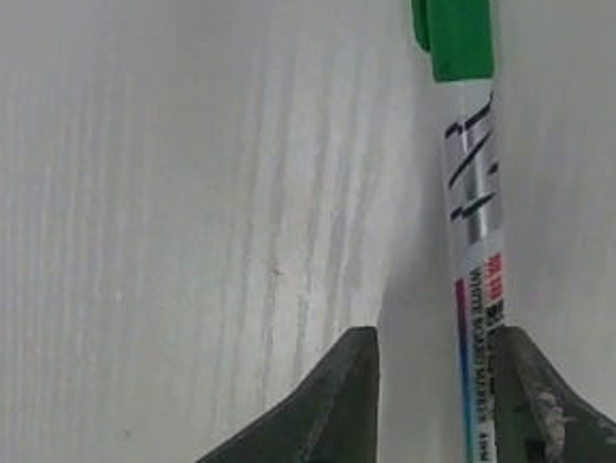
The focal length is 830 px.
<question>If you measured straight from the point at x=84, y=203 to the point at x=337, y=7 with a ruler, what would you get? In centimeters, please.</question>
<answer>6.2 centimeters</answer>
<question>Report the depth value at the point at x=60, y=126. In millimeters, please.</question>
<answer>167 millimeters</answer>
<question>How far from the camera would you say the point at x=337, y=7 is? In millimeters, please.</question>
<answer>153 millimeters</answer>
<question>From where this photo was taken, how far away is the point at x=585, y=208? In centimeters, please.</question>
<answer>14.8 centimeters</answer>
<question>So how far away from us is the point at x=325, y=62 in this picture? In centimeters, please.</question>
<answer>15.4 centimeters</answer>
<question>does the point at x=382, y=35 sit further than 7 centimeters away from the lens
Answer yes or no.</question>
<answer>Yes</answer>
